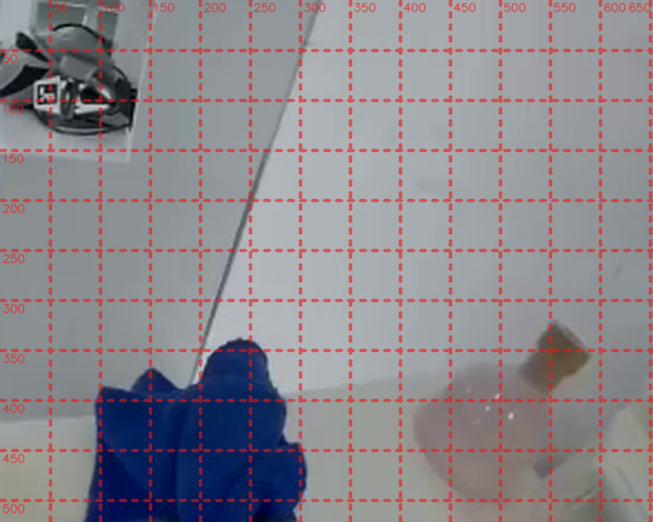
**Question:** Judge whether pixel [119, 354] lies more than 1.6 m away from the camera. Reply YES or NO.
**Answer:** NO

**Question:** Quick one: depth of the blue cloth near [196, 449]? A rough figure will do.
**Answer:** 0.09 m from the camera.

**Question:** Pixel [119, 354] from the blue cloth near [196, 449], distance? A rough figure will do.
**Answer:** About 0.73 m apart.

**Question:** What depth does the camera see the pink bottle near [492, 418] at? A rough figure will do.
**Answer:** Looks like 0.18 m.

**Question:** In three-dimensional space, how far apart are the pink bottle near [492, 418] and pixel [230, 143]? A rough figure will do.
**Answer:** approx 0.57 m

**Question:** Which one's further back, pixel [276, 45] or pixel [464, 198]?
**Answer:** I think pixel [276, 45].

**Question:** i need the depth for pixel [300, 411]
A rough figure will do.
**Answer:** Estimated at 0.18 m.

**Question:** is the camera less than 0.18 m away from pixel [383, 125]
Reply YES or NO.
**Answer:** NO

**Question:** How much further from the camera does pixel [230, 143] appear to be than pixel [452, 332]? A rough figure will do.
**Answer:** 0.25 m.

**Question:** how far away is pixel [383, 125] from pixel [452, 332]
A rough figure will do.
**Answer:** approx 0.26 m

